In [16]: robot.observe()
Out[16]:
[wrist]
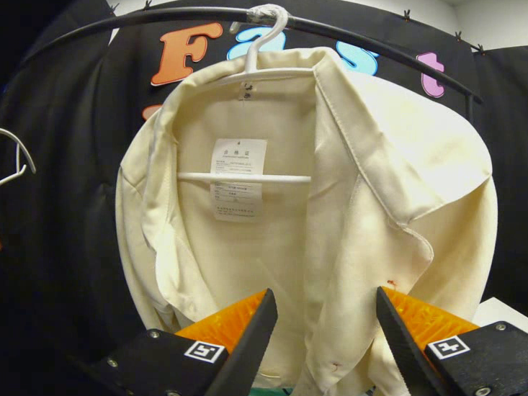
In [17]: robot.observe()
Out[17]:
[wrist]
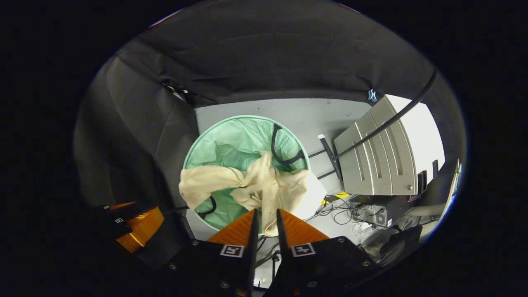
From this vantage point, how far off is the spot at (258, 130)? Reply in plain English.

Seen from the camera, the spot at (258, 130) lies at a depth of 42.0 cm.

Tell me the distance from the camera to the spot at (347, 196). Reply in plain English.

From the look of it, the spot at (347, 196) is 70.9 cm from the camera.

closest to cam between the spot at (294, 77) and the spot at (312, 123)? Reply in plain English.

Comparing the spot at (294, 77) and the spot at (312, 123), the smaller distance from the camera belongs to the spot at (294, 77).

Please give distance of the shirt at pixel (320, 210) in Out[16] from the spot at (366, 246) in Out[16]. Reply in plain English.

The straight-line distance between the shirt at pixel (320, 210) in Out[16] and the spot at (366, 246) in Out[16] is 4.6 cm.

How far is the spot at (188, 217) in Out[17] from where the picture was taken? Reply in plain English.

From the lens, the spot at (188, 217) in Out[17] is about 73.7 cm away.

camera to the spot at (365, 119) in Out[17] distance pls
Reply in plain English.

Measured from the camera, the spot at (365, 119) in Out[17] is 43.2 cm away.

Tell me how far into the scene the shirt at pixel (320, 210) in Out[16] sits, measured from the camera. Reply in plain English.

From where the picture was taken, the shirt at pixel (320, 210) in Out[16] is about 15.8 cm away.

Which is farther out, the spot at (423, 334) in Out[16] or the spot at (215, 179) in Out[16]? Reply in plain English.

Between the spot at (215, 179) in Out[16] and the spot at (423, 334) in Out[16], the one that lies farther from the camera is the spot at (215, 179) in Out[16].

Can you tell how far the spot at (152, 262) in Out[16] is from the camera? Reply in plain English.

The distance between the lens and the spot at (152, 262) in Out[16] is 24.3 cm.

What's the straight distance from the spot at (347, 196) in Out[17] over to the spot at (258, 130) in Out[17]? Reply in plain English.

The distance of the spot at (347, 196) in Out[17] from the spot at (258, 130) in Out[17] is about 76.7 cm.

